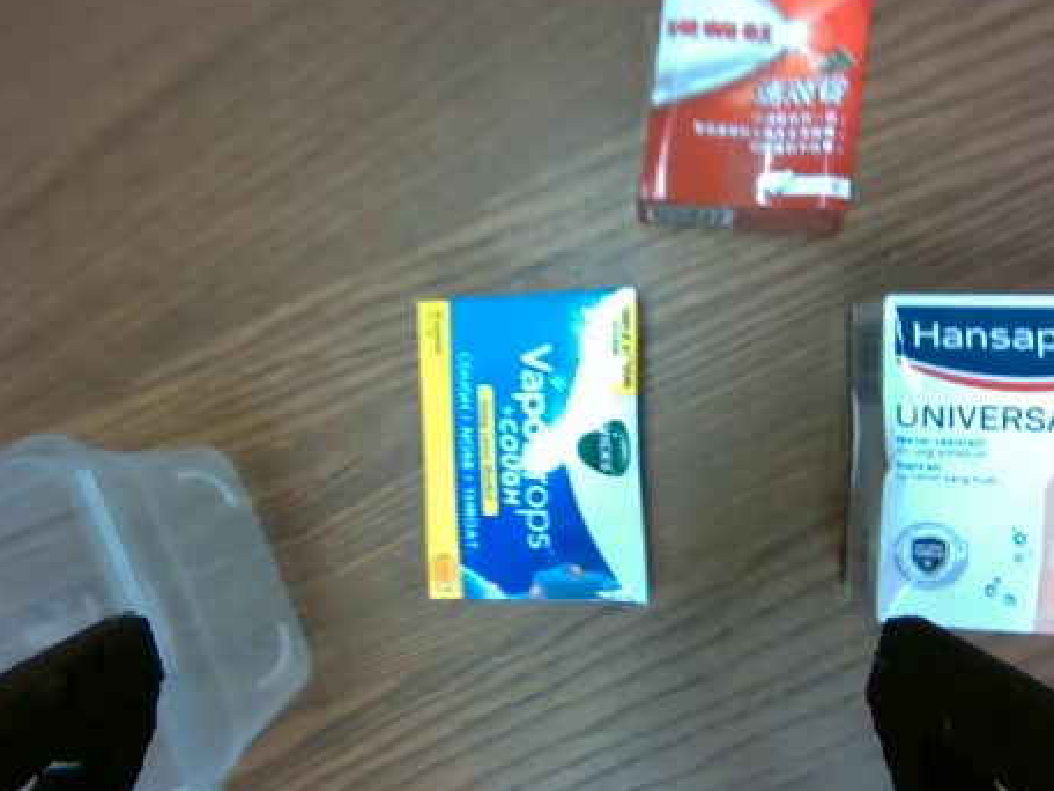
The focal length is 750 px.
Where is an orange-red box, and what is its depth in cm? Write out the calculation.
Position in the image: (766, 28)
Edge pixels: (655, 85), (857, 107)
Apparent size = sqrt((857 - 655)^2 + (107 - 85)^2) = 203 px
Real size: about 6.7 cm
Distance = focal length * real size / apparent size = 750 * 6.7 / 203 = 24.8 cm
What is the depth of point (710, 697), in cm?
28.6
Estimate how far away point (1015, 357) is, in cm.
23.1
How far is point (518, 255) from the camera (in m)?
0.301
